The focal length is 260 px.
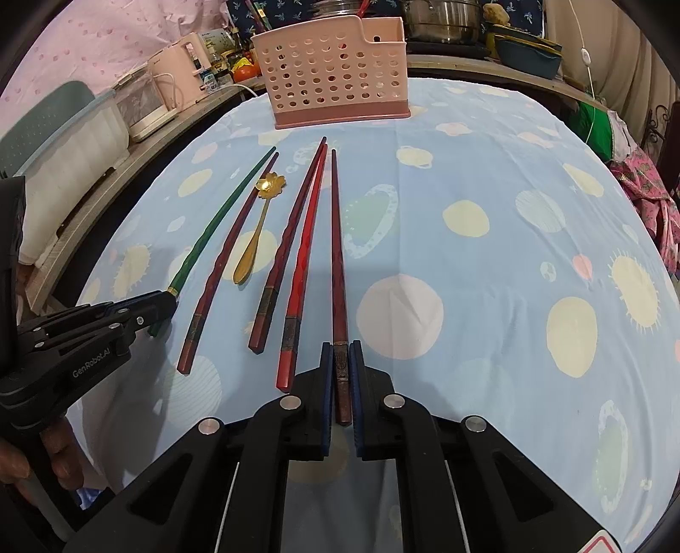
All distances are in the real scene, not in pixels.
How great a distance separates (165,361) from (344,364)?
0.12 metres

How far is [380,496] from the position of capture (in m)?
0.09

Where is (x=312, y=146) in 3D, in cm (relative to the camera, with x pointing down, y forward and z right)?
(-15.1, 25.6, -3.2)

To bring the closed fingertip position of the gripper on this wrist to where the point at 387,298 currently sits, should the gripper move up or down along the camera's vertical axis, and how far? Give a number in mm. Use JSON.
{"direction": "up", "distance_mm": 30}

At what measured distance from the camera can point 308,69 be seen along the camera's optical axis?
0.778 ft

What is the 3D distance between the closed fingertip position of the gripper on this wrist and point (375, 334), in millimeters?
20

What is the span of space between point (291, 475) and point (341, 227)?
153 millimetres

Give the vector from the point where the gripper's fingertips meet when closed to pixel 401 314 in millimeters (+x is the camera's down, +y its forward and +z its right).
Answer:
(-21, 6, 30)

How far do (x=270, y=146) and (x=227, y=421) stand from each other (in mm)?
289

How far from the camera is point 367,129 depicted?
10.20 inches

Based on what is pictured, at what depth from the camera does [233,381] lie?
5.10 inches

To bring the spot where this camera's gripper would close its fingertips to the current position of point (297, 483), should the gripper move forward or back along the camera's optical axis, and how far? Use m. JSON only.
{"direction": "back", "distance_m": 0.035}

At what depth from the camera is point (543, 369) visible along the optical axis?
0.332 feet

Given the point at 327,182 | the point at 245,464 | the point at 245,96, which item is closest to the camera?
the point at 245,464

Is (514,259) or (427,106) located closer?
(514,259)

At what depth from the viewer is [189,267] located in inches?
7.30

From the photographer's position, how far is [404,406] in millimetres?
72

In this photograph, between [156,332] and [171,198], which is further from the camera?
[171,198]

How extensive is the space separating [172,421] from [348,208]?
0.615ft

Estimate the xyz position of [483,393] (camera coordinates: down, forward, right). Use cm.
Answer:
(5.1, 10.4, 6.7)

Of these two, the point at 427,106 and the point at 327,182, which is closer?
the point at 327,182

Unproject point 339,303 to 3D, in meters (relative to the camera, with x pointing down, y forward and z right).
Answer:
(0.009, 0.143, -0.001)

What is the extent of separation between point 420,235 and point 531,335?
0.09 meters

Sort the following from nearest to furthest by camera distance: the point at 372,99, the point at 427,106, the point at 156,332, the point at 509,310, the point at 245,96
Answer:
the point at 509,310 < the point at 156,332 < the point at 372,99 < the point at 427,106 < the point at 245,96

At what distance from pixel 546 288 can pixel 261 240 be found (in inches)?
7.73

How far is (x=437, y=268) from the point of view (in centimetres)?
14.6

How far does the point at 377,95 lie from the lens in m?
0.26
